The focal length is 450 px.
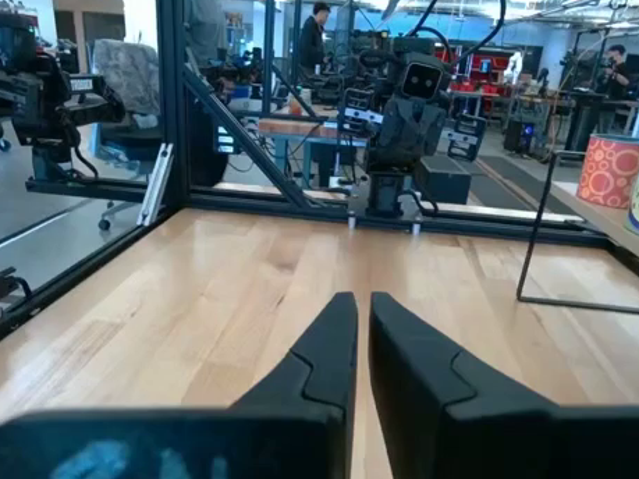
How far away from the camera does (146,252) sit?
0.604 meters

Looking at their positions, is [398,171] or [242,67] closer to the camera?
[398,171]

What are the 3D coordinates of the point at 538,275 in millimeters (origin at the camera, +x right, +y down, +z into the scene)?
(304, 49, 615)

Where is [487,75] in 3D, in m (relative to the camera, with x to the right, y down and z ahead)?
(1.775, -1.724, 4.649)

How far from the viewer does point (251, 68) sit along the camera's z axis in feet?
7.658

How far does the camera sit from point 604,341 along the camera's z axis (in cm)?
46.2

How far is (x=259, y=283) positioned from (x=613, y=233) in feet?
1.202

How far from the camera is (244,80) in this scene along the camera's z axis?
7.627ft

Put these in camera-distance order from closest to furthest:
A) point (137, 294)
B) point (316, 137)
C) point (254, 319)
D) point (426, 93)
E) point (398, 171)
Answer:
point (254, 319)
point (137, 294)
point (426, 93)
point (398, 171)
point (316, 137)

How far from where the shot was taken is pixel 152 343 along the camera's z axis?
415 millimetres

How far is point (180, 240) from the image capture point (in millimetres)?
652

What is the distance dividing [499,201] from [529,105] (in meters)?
1.547

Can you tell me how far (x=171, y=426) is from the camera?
33mm

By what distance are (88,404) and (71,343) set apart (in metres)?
0.093

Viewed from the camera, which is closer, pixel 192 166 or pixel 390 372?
pixel 390 372

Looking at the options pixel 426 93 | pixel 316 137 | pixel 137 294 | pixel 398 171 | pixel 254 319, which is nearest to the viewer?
pixel 254 319

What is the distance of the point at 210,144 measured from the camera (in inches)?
34.45

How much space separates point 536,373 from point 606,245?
1.447ft

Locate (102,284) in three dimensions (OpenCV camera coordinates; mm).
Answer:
(-251, 52, 515)

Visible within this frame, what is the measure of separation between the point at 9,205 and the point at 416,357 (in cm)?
348.9

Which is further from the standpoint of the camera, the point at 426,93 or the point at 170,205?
the point at 170,205

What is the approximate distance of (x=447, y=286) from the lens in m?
0.566

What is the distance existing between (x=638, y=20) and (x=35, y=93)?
5290 mm
